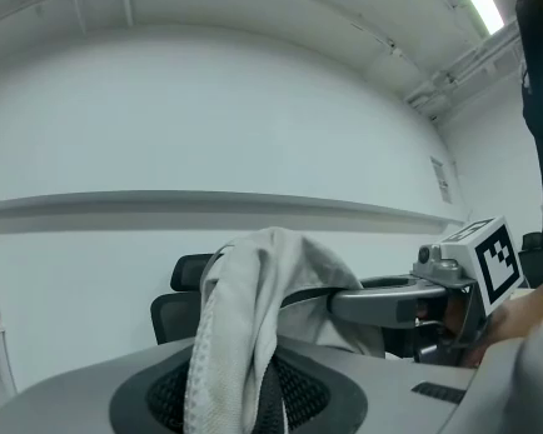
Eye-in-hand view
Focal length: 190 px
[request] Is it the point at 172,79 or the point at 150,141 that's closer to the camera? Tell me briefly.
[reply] Closer: the point at 150,141
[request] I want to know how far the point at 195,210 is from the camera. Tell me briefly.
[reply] Roughly 93.1 centimetres from the viewpoint.
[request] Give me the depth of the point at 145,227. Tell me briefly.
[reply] About 80.2 centimetres from the camera.
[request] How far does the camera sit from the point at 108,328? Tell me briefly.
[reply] About 58.1 centimetres from the camera.
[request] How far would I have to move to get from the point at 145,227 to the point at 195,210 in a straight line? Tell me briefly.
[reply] approx 27.2 centimetres
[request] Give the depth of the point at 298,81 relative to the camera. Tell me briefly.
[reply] It's about 132.6 centimetres away.
